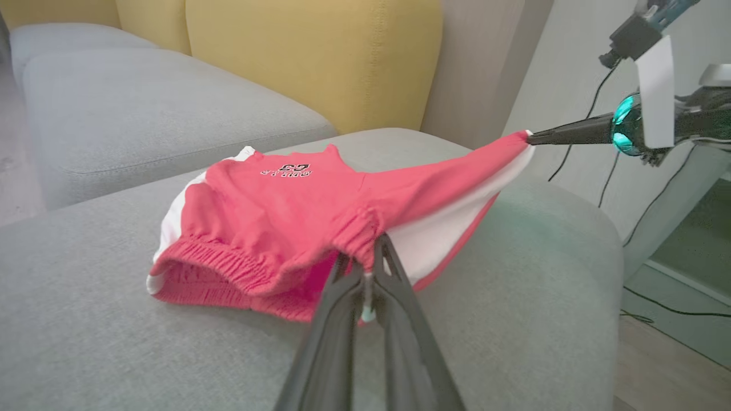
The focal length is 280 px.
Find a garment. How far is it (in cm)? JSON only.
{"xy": [265, 216], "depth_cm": 22.0}
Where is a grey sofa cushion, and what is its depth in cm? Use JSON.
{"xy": [140, 113], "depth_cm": 51.1}
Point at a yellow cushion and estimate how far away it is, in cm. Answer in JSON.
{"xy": [344, 53], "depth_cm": 67.5}
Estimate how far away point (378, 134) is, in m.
0.58
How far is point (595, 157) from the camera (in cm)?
82.0
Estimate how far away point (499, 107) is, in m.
0.86
